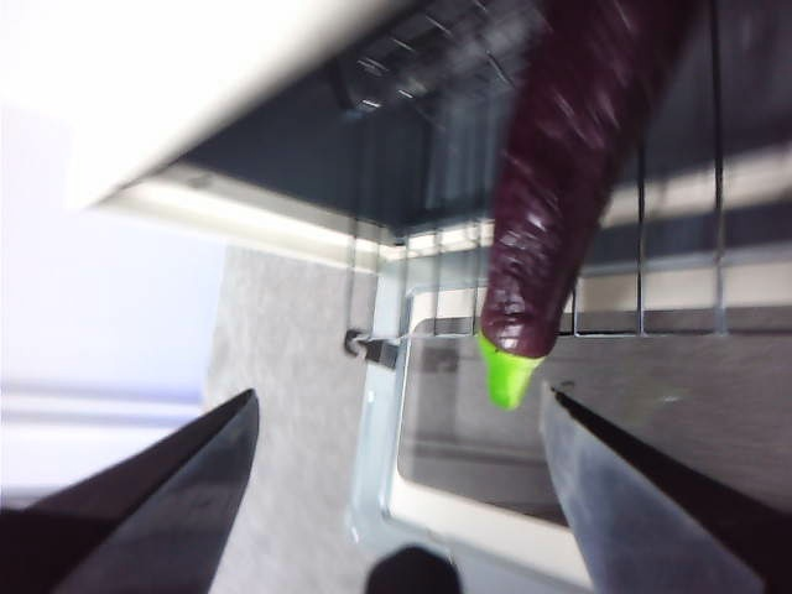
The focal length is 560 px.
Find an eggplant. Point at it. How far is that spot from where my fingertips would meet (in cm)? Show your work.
Where the fingertips would meet: pixel (405, 403), depth ≈ 13.4 cm
Eggplant: pixel (600, 62), depth ≈ 15.7 cm
Forward = object depth - fingertip depth = 15.7 - 13.4 = 2.3 cm
Right of the fingertips ≈ 5.5 cm
Down from the fingertips ≈ -9.1 cm
Straight-line distance = √(forward² + right² + down²) = √(2.3² + 5.5² + (-9.1)²) = 10.9 cm
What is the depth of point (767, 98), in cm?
18.6
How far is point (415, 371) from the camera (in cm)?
36.0
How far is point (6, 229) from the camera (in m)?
0.990
